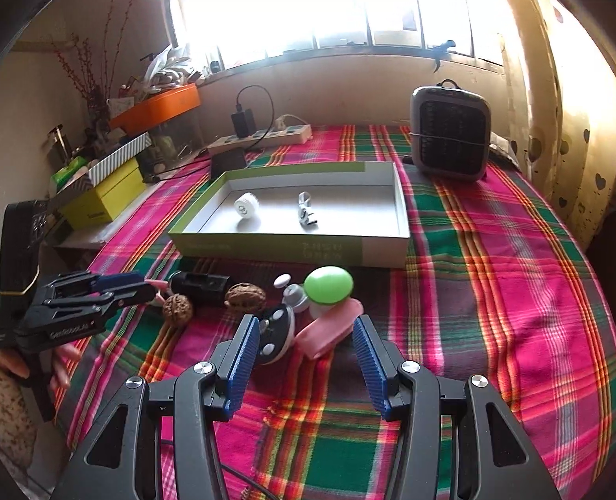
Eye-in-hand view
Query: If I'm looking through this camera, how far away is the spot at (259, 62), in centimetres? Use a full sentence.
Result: The spot at (259, 62) sits 50.5 centimetres from the camera.
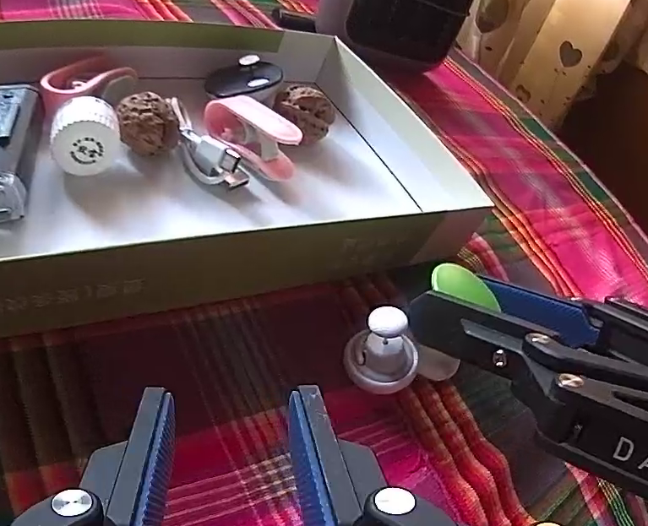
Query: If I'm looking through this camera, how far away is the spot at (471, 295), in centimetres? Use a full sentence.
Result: The spot at (471, 295) sits 18.4 centimetres from the camera.
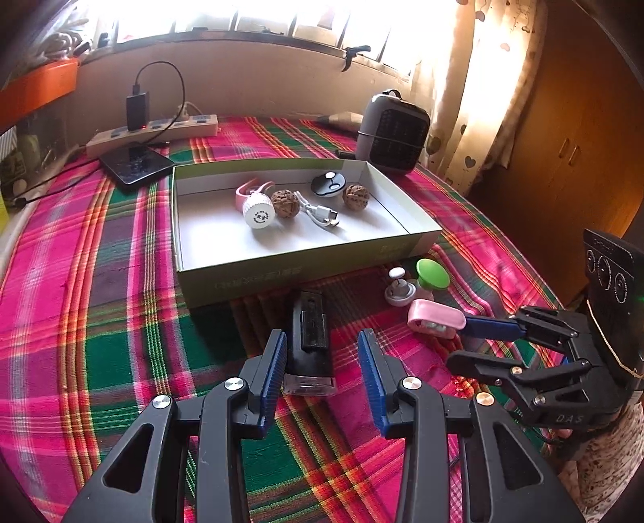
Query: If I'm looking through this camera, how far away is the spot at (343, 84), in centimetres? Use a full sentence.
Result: The spot at (343, 84) sits 52.6 centimetres from the camera.
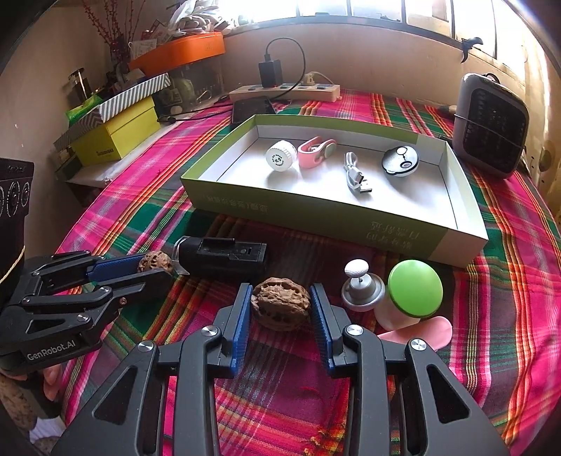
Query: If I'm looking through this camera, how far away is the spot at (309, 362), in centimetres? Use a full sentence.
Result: The spot at (309, 362) sits 10.1 centimetres from the camera.
